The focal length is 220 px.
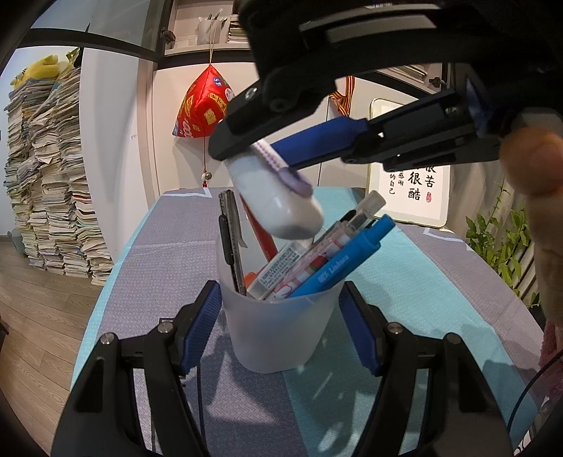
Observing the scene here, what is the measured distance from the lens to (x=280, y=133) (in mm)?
575

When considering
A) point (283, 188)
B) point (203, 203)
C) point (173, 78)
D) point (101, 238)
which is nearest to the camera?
point (283, 188)

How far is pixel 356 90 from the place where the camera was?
0.534 m

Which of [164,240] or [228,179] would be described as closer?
[164,240]

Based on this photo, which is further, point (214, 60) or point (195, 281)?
point (214, 60)

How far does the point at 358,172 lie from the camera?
68.0 cm

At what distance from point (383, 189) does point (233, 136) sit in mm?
344

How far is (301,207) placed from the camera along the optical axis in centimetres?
7.0

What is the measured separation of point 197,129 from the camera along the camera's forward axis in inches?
17.31

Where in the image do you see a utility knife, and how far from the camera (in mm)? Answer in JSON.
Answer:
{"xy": [231, 239], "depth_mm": 105}

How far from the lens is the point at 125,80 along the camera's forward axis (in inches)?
13.62

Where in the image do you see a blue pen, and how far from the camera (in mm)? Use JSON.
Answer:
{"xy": [341, 264], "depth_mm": 84}

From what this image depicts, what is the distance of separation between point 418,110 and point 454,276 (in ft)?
0.920

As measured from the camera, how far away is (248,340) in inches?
4.20

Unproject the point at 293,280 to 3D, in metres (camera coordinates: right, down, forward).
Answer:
(0.005, 0.022, 0.091)

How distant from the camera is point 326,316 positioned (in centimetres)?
10.5

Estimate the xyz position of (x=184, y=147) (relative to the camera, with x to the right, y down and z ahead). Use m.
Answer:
(-0.282, -0.237, 0.545)

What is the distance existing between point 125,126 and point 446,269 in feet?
2.507

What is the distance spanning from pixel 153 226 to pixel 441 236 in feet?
1.633

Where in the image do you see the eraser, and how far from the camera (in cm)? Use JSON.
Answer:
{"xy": [278, 204], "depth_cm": 6.8}

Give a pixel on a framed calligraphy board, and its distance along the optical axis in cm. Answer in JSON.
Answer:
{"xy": [410, 186], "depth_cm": 34.8}

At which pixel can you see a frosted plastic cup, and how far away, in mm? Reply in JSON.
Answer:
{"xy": [280, 330], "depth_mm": 96}

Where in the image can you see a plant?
[505,253]
